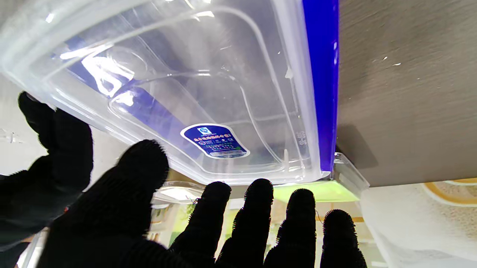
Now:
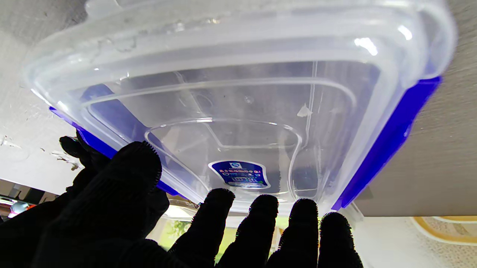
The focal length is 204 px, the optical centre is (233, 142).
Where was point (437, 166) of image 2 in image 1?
[441, 122]
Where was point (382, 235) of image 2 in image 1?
[392, 203]
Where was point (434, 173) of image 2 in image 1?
[439, 131]
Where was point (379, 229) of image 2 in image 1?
[388, 197]
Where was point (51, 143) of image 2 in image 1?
hidden
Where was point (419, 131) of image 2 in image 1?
[415, 82]
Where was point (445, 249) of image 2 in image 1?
[457, 212]
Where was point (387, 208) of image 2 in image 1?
[395, 176]
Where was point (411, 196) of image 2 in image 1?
[418, 160]
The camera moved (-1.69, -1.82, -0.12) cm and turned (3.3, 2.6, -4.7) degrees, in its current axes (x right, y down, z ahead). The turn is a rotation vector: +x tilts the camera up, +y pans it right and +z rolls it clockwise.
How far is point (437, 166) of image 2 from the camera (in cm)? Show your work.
Same point in image 1: (441, 122)
Lens distortion: small
With the camera's turn undone = (441, 122) rotated by (-3.3, -2.6, 4.7) degrees = (423, 150)
Parallax in y = 150 - 166 = -16 px
Pixels from centre = 150 - 142 = 8 px
Depth = (focal length * move down - pixels from centre * move ahead) / parallax = (204 * (-1.82) - 8 * (-0.12)) / (-16) = (-371.28 - (-0.96)) / (-16) = -370.32 / (-16) = 23.1 cm
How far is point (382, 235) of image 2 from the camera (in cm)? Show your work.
Same point in image 1: (392, 203)
Lens distortion: small
With the camera's turn undone = (392, 203) rotated by (-3.3, -2.6, 4.7) degrees = (375, 226)
Parallax in y = 226 - 235 = -9 px, too small to triangulate
Estimated depth ~ 40.8 cm
